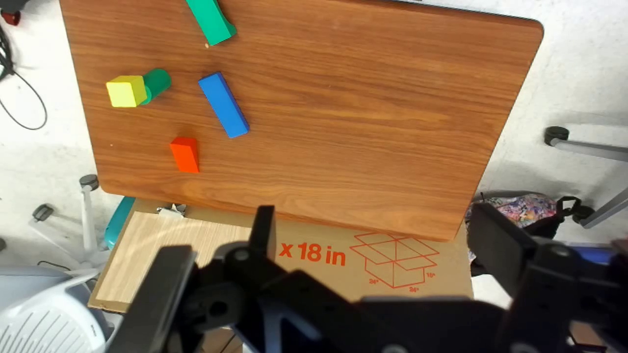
Before the grasp: does the orange-red wedge fit within a 9cm grip aperture? Return a boolean.
True
Before the grasp: does the blue oblong block fit within a 8cm grip aperture? Return a boolean.
True
Which is closer to where the photo was taken from, the orange-red wedge or the green cylinder?
The green cylinder
which one closer to camera, the blue oblong block or the yellow cube?
The yellow cube
The blue oblong block, length end to end? Measure in cm.
9.0cm
